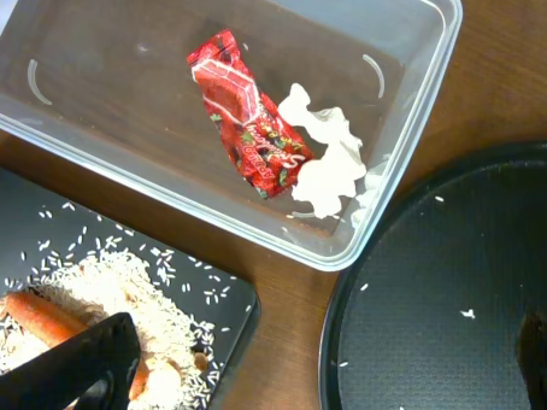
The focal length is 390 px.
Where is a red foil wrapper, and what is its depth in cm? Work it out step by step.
Position in the image: (270, 152)
Edge pixels: (198, 48), (290, 185)
Apparent size = √((290 - 198)² + (185 - 48)²) = 165 px
True size ≈ 12.9 cm
Distance from the camera = focal length × true size / apparent size = 390 × 12.9 / 165 = 30.5 cm
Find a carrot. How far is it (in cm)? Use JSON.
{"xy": [45, 320], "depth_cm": 28.9}
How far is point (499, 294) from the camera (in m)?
0.322
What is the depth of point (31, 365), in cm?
6.7
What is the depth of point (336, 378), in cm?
31.4
